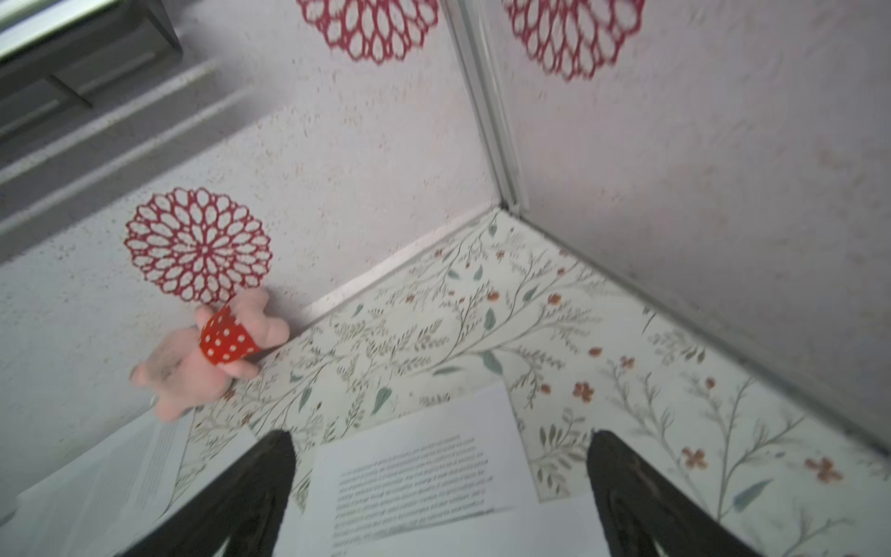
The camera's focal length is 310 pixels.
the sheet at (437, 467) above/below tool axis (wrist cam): Down 18.0 cm.
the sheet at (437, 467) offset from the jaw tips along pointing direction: 11.0 cm.
